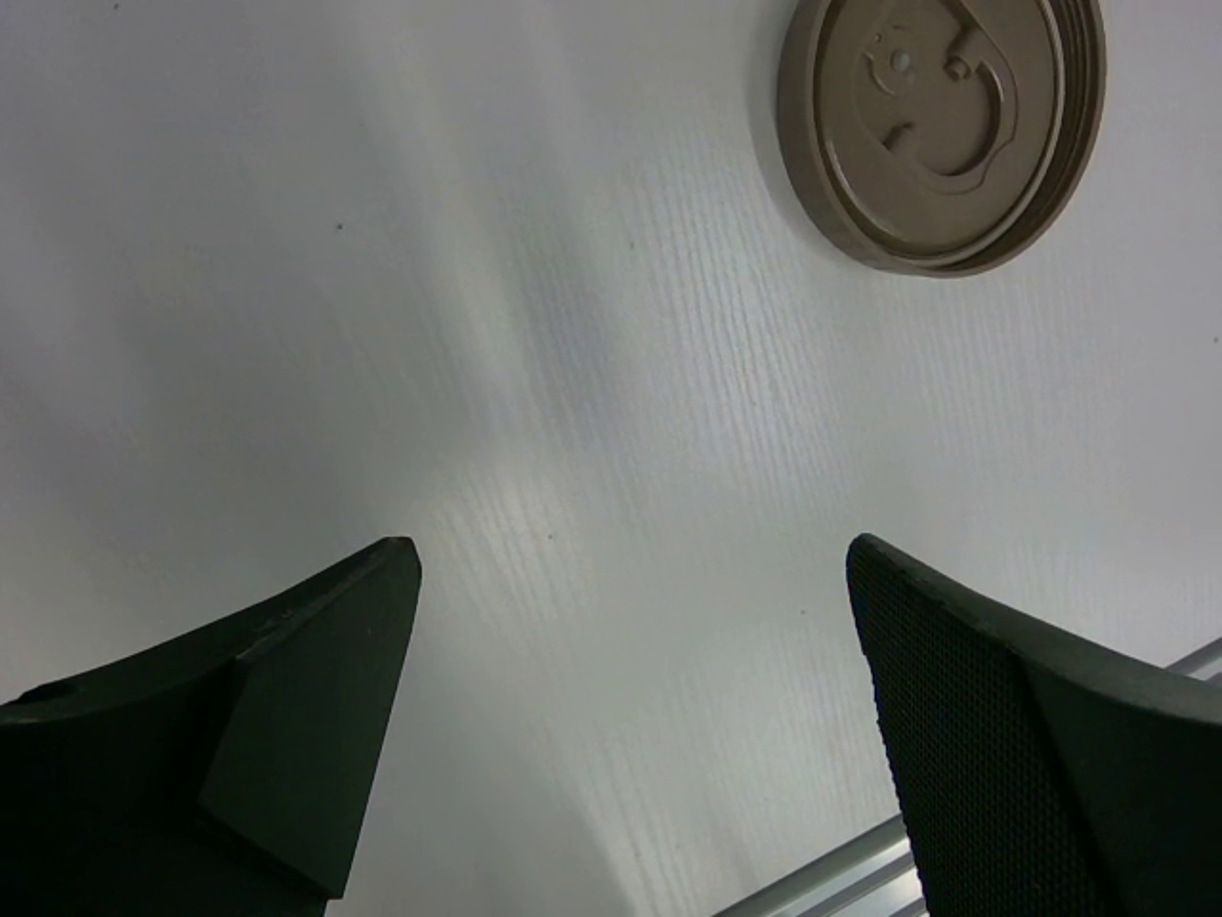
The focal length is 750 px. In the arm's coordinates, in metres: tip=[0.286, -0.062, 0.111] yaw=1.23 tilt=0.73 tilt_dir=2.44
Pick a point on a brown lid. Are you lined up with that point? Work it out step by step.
Brown lid: at (940, 119)
Going straight down, the gripper lands at: (540, 464)
Offset right in the image ~ 0.138 m
Offset up in the image ~ 0.111 m
Image right, in the arm's axes = (cos(yaw), sin(yaw)) = (cos(1.23), sin(1.23)) = (0.334, 0.942)
Image up, in the arm's axes = (-sin(yaw), cos(yaw)) = (-0.942, 0.334)
Move = offset right * image right + offset up * image up = 0.138 * (0.334, 0.942) + 0.111 * (-0.942, 0.334) = (-0.058, 0.167) m
New position = tip + move = (0.286, -0.062) + (-0.058, 0.167) = (0.228, 0.105) m
Length of the move = sqrt((-0.058)**2 + 0.167**2) = 0.177 m
Lined up (within 0.02 m)? 0.177 >= 0.02, so no
